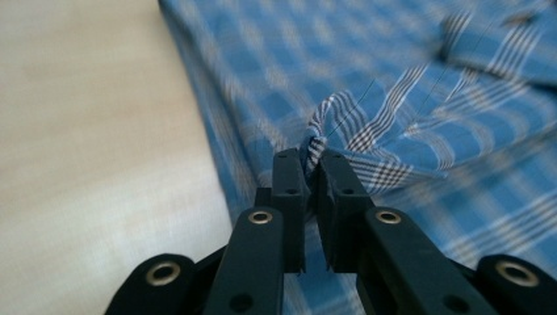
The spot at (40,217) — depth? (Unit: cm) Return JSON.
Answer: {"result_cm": 14.9}
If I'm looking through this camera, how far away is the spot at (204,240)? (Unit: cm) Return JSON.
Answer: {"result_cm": 14.9}
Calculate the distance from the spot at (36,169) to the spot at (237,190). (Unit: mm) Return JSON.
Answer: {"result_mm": 117}
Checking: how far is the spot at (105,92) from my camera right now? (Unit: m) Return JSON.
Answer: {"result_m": 0.199}
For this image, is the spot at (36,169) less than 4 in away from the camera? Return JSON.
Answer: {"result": false}
